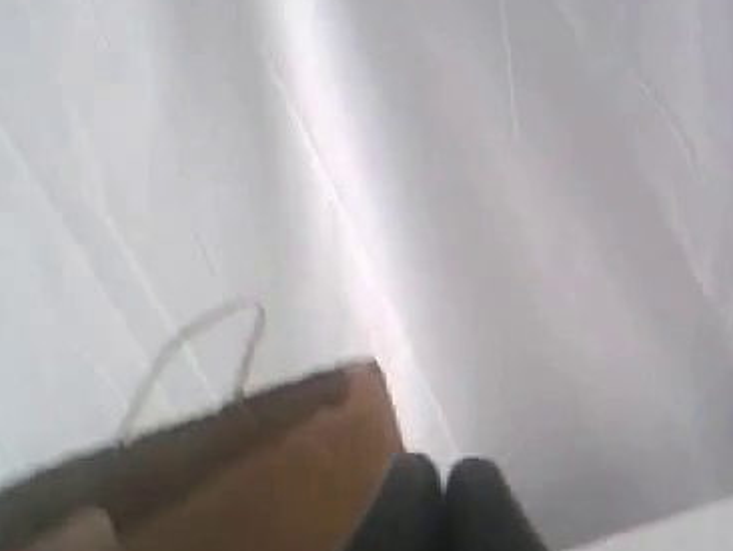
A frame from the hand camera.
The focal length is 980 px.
How far away from the viewer does the point at (645, 345) sit, in m?
about 0.796 metres
the depth at the point at (189, 95), in m?
about 0.873 metres
Now determine: the point at (227, 323) or the point at (481, 57), which is farther from the camera?
the point at (227, 323)
how far is the point at (189, 95) from the point at (645, 345) in real life
In m, please.
about 0.445 metres
i need the depth for the point at (225, 15)
In m, please.
about 0.836 metres
The point at (481, 57) from the point at (669, 519), distance, in m?
about 0.392 metres
Could you estimate how far the point at (445, 65) is from the camera, in m?
about 0.785 metres
